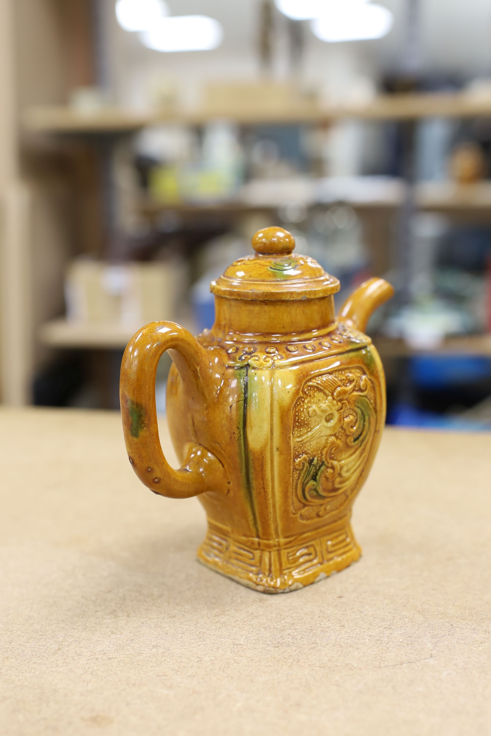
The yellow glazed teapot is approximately 12.7 cm in width.
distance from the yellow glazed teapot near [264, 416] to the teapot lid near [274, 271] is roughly 7.2 cm
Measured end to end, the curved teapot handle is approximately 8.2 cm.
